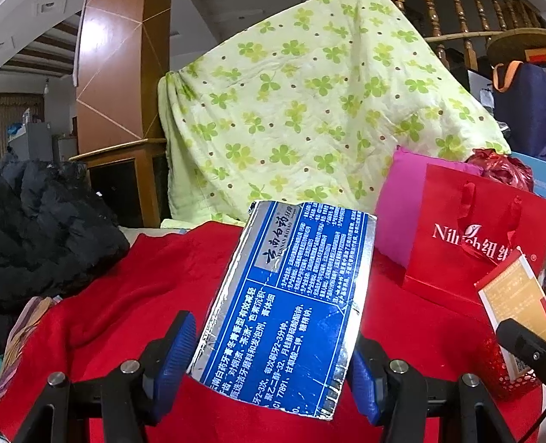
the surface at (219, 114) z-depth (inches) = 45.0
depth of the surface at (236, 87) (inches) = 44.5
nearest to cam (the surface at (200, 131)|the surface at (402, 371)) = surface at (402, 371)
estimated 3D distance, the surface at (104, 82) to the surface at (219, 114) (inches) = 23.1
